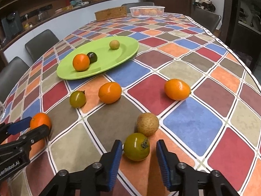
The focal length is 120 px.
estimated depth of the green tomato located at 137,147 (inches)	4.3
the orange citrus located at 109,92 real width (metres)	0.034
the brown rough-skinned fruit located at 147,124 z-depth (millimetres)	124
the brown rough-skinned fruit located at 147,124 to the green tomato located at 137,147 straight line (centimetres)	2.7
